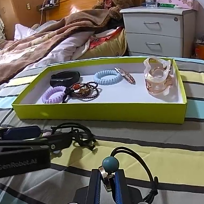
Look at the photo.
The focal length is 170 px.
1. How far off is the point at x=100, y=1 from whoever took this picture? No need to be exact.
From where the picture was taken, the point at x=100, y=1 is about 1.21 m away.
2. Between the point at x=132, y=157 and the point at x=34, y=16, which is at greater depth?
Of the point at x=132, y=157 and the point at x=34, y=16, the more distant from the viewpoint is the point at x=34, y=16.
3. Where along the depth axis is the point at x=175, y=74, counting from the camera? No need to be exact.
The camera sees the point at x=175, y=74 at a depth of 0.27 m.
